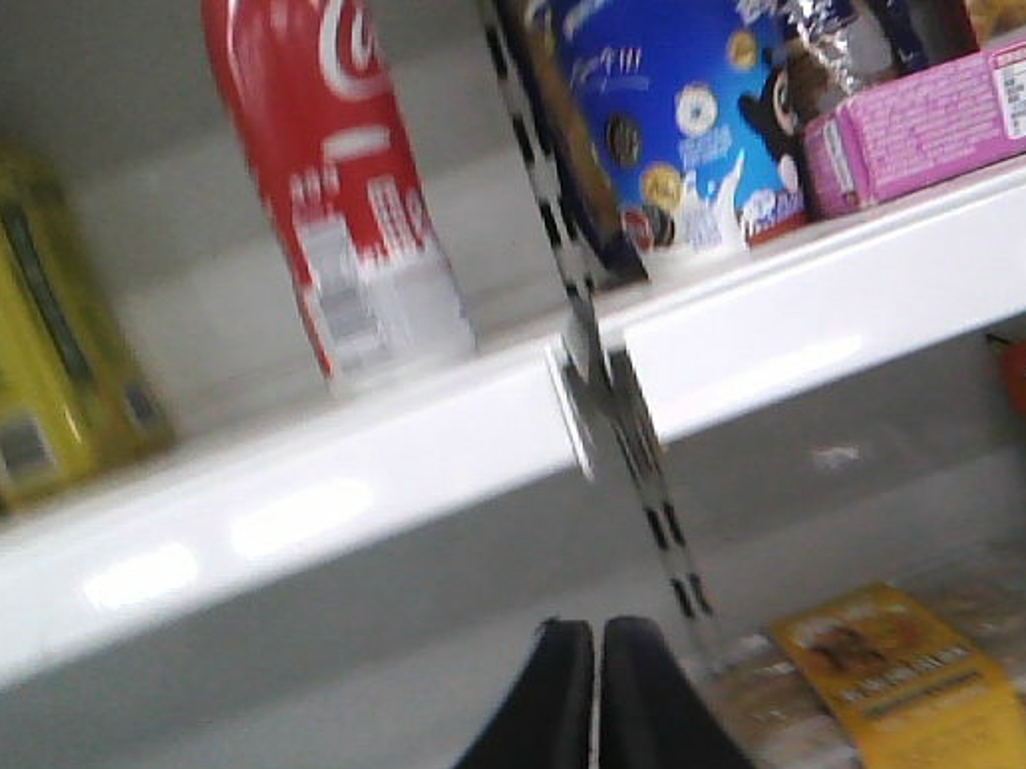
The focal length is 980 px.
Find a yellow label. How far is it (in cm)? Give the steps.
Pixel: (933, 714)
Edges: (864, 757), (1007, 679)
Apparent size = √((1007 − 864)² + (757 − 679)²) = 163 px
Actual size ≈ 7.0 cm
Depth = focal length × actual size ÷ apparent size = 980 × 7.0 ÷ 163 = 42.1 cm
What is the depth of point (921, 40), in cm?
51.6
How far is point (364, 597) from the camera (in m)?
0.644
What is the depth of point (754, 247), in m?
0.360
